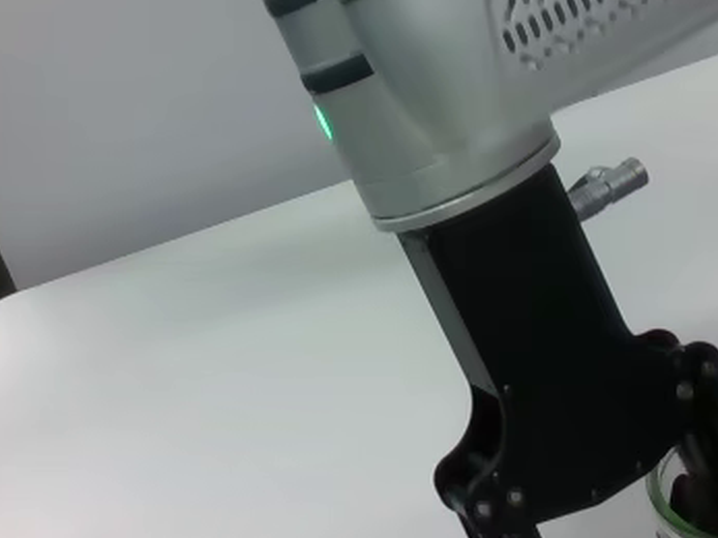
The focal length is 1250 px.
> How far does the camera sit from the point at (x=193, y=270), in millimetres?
About 713 millimetres.
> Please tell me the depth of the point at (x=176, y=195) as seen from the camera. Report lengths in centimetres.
About 78.2 centimetres.
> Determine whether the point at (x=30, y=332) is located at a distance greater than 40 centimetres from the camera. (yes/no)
Yes.
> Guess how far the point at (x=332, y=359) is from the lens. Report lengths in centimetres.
About 58.8 centimetres.
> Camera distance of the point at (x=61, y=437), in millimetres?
About 593 millimetres.
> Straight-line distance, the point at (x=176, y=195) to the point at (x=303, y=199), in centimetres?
About 8.4 centimetres.
